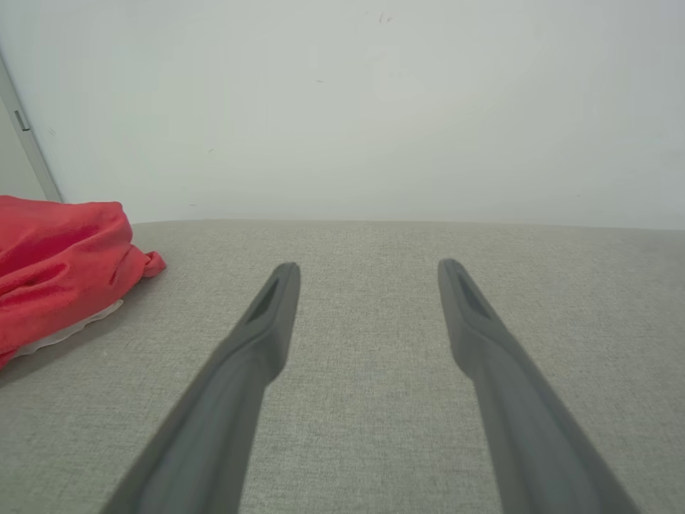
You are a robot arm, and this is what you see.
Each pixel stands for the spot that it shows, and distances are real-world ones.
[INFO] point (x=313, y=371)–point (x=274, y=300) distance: 178 mm
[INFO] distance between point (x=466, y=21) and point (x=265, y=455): 613 mm
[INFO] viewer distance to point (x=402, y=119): 594 mm
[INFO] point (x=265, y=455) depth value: 210 mm
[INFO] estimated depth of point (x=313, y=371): 255 mm
